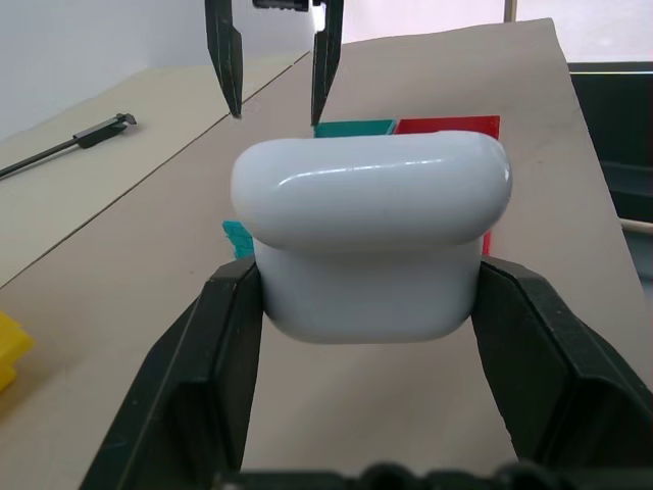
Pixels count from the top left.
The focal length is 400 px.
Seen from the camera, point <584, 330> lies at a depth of sixty-six millimetres.
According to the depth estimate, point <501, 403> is seventy-nine millimetres from the camera.
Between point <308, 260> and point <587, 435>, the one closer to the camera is point <587, 435>.
